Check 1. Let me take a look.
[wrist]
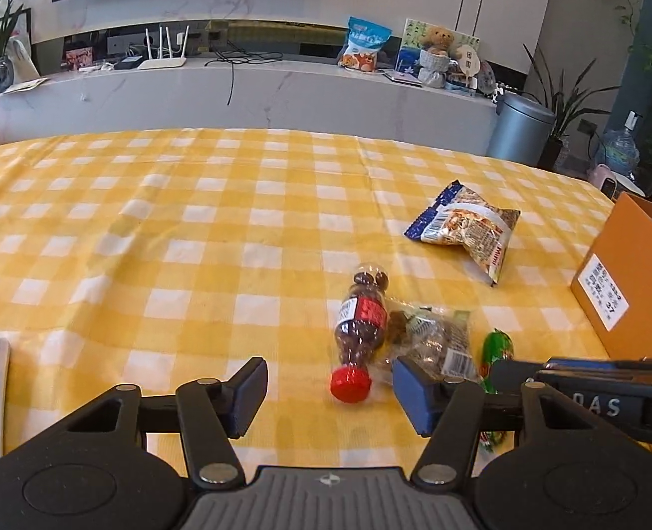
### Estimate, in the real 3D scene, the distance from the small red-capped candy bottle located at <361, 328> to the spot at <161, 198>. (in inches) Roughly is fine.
About 9 inches apart.

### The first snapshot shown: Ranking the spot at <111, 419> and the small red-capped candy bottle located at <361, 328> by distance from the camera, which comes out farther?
I think the small red-capped candy bottle located at <361, 328>.

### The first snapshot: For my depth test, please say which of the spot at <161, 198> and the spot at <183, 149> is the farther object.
I think the spot at <183, 149>.

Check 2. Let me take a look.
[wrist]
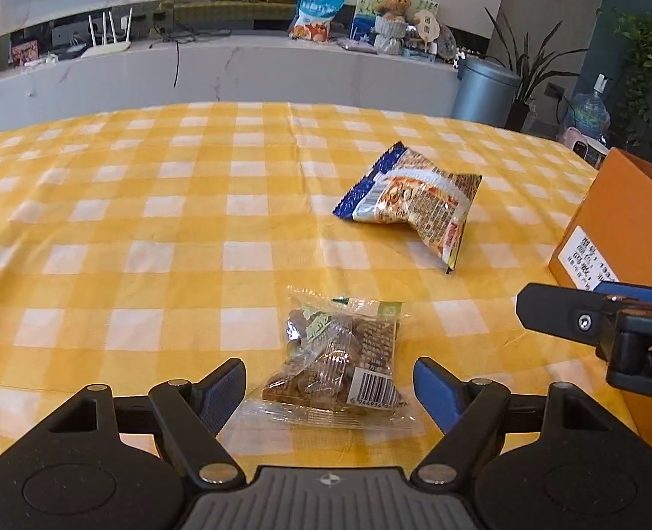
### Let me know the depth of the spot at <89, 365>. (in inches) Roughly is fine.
Depth: 6 inches.

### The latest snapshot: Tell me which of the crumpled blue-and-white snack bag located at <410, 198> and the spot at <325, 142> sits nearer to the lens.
The crumpled blue-and-white snack bag located at <410, 198>.

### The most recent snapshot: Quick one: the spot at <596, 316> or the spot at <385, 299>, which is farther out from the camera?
The spot at <385, 299> is the more distant one.

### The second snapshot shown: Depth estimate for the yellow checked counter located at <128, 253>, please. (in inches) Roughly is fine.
The depth is 8 inches.

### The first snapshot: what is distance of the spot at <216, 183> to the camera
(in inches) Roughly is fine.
I'd estimate 14 inches.

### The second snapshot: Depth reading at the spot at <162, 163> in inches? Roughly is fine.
Approximately 12 inches.

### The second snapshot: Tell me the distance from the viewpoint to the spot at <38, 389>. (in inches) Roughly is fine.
5 inches from the camera.

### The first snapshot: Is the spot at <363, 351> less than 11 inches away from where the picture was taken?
Yes

